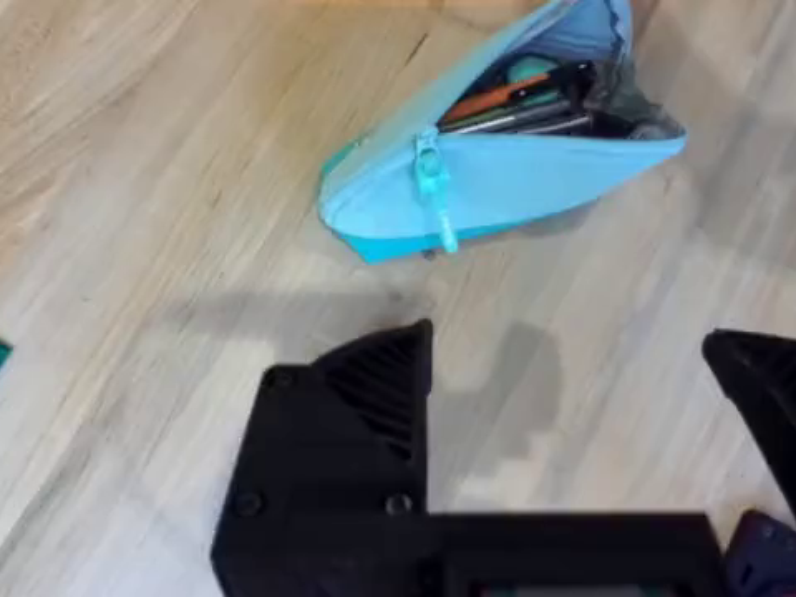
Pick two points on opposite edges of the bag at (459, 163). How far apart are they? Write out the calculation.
Physical span ≈ 23.2 cm
Opposite edges: (335, 233), (632, 67)
Apparent span = sqrt((632 - 335)^2 + (233 - 67)^2) = 340 px
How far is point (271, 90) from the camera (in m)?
0.41
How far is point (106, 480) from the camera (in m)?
0.37
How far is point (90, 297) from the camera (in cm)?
37.7
